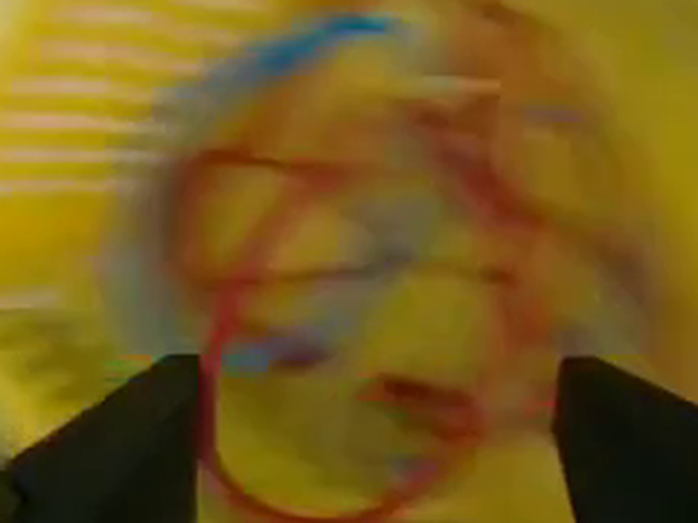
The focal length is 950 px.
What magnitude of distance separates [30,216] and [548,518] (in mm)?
108

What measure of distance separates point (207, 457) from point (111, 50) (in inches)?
2.75

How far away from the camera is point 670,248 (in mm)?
158

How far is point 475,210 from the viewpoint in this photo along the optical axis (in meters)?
0.167

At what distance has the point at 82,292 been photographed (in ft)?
0.558

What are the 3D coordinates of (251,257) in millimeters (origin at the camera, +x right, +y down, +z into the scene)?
(-19, -1, 182)

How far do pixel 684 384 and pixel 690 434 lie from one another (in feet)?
0.268

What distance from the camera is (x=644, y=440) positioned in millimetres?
86

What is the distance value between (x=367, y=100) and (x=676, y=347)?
0.067 metres

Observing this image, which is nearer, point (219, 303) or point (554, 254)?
point (554, 254)

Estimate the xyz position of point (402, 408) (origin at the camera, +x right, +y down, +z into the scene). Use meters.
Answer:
(0.010, 0.027, 0.177)

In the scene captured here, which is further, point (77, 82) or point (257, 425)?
point (257, 425)

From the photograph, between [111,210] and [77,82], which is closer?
[77,82]

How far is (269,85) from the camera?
0.172 metres

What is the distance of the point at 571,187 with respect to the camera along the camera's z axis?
0.162 m

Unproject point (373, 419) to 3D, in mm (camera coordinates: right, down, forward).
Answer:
(4, 29, 178)

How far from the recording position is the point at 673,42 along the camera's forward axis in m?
0.149

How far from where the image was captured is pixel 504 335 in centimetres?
16.8

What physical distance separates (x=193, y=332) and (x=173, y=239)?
1.9 centimetres

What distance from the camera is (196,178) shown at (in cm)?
17.9
